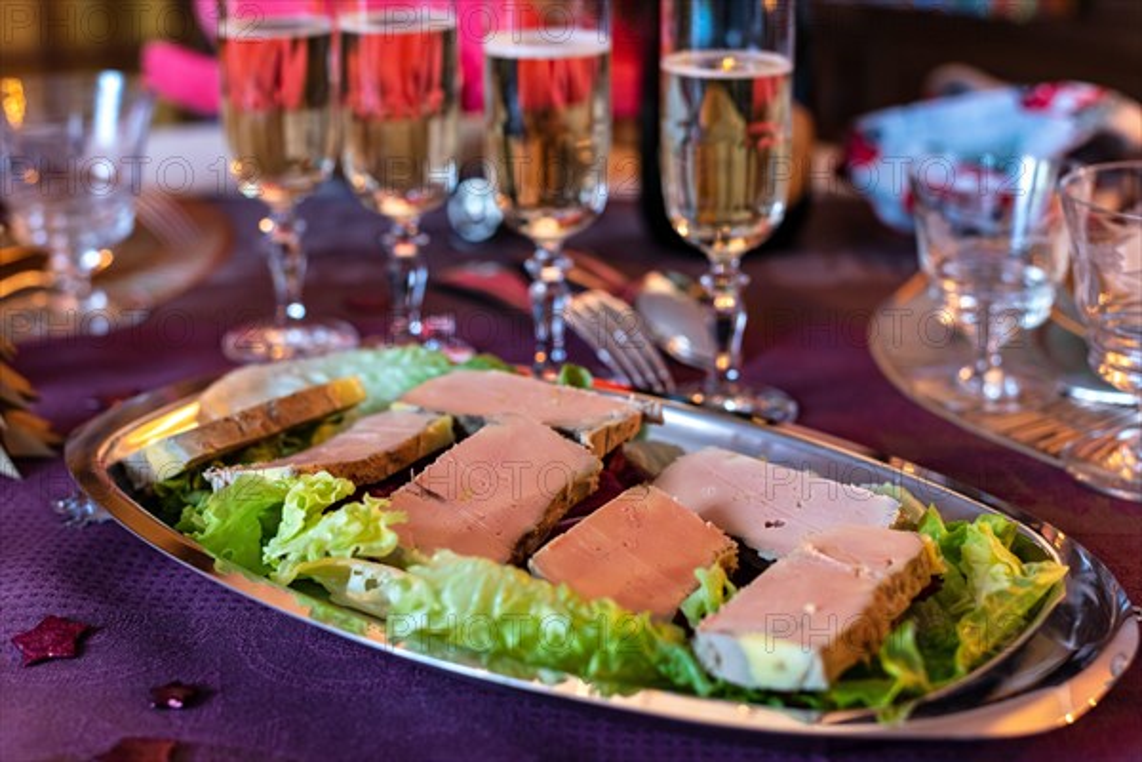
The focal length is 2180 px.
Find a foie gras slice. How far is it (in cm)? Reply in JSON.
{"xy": [769, 500], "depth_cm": 82.1}
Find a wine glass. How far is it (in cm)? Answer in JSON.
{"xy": [1110, 315], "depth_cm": 91.3}
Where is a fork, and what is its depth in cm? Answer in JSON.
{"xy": [619, 340], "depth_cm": 108.6}
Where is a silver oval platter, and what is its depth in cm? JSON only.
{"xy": [965, 707], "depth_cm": 70.5}
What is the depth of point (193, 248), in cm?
132.0
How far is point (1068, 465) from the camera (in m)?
0.948
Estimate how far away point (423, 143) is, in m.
1.090
